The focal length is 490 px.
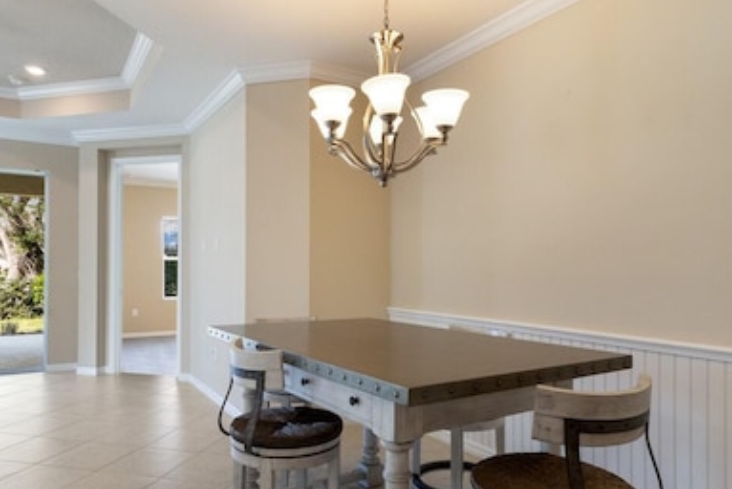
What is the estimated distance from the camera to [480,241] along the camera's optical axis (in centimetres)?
326

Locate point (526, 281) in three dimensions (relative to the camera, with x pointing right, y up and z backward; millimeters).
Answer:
(947, -228, -2941)

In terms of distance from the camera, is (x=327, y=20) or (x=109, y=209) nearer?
(x=327, y=20)

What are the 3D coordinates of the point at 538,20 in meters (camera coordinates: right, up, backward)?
(0.98, 1.29, -2.92)

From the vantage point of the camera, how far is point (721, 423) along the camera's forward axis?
2069mm

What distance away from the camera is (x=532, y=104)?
2954 mm

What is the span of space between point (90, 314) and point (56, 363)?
2.50ft

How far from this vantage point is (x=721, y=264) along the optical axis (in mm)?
2116

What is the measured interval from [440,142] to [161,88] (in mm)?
3114

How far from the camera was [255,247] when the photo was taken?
3761 mm

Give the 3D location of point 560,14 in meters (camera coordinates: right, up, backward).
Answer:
(1.07, 1.27, -2.81)

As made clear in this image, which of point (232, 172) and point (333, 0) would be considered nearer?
point (333, 0)

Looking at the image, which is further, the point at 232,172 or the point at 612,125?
the point at 232,172

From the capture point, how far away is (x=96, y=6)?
333cm

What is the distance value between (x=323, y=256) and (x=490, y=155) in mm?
1395

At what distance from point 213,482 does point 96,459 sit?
36.0 inches

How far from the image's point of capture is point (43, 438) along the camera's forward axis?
3377mm

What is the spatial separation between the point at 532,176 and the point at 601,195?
450 mm

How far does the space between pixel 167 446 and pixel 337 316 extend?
4.94 ft

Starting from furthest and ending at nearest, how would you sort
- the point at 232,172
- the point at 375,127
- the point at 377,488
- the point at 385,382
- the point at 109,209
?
1. the point at 109,209
2. the point at 232,172
3. the point at 377,488
4. the point at 375,127
5. the point at 385,382

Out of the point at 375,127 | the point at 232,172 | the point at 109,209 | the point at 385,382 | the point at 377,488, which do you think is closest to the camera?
the point at 385,382

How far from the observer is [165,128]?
212 inches

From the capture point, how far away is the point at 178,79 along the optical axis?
13.2ft
